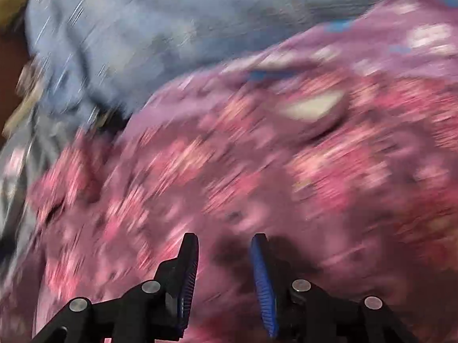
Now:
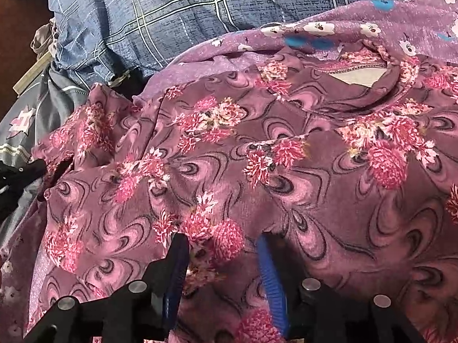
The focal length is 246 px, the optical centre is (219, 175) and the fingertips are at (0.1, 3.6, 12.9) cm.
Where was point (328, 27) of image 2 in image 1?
[281, 62]
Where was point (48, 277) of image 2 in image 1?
[50, 311]
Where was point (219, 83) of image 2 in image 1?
[188, 125]
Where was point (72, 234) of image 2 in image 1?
[69, 270]
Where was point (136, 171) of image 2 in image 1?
[120, 211]
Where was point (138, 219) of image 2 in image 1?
[123, 253]
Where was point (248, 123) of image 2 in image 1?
[213, 162]
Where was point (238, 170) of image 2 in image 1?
[204, 206]
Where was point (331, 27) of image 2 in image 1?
[284, 62]
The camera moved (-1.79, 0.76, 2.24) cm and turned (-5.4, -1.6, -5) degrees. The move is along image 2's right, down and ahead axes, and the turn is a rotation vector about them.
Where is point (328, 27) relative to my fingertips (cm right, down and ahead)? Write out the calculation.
In image 1: (281, 62)
Lens distortion: too large to triangulate
Depth: about 18.1 cm
Right of the camera: about 10.1 cm
Down from the camera: about -13.7 cm
From the fingertips = (right, down, depth) - fingertips = (10.1, -13.7, 18.1) - (0.1, 3.6, 12.9) = (10.0, -17.3, 5.2) cm
Would closing now pinch that exact spot? no
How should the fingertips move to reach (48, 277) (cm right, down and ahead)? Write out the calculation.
In image 1: (50, 311)
Lens distortion: too large to triangulate
Depth: about 15.7 cm
Right of the camera: about -14.4 cm
Down from the camera: about 8.6 cm
From the fingertips = (right, down, depth) - fingertips = (-14.4, 8.6, 15.7) - (0.1, 3.6, 12.9) = (-14.5, 5.0, 2.8) cm
Would closing now pinch that exact spot? no
